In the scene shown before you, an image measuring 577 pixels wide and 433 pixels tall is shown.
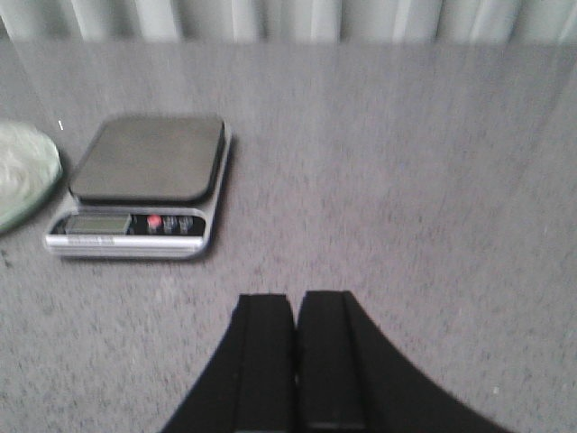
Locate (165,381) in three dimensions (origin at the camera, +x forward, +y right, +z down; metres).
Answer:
(0.328, -0.088, 0.129)

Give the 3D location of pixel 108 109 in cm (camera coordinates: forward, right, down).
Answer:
(58.9, -23.3, -12.7)

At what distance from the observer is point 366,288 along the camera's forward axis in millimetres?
383

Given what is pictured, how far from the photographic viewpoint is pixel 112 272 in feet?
1.308

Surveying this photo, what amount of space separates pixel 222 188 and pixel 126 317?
6.60 inches

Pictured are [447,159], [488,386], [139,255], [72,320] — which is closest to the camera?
[488,386]

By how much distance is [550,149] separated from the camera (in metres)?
0.515

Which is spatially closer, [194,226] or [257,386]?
[257,386]

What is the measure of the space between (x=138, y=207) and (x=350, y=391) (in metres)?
0.380

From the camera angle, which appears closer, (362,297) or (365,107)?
(362,297)

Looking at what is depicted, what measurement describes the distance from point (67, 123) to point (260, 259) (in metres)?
0.338

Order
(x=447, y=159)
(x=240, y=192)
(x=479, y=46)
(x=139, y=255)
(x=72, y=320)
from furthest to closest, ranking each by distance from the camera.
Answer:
(x=479, y=46), (x=447, y=159), (x=240, y=192), (x=139, y=255), (x=72, y=320)

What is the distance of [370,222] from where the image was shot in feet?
1.436

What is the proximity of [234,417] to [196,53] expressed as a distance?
2.334 feet

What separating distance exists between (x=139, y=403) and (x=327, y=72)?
0.507 metres

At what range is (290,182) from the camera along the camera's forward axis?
0.481m

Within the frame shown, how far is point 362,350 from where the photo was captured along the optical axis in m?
0.084

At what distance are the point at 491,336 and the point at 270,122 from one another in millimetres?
349

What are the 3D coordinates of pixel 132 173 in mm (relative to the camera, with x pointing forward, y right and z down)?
(442, -152, -32)

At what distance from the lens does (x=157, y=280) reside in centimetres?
39.1

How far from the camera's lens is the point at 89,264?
1.331ft

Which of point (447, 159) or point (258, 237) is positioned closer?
point (258, 237)

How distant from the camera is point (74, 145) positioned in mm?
534
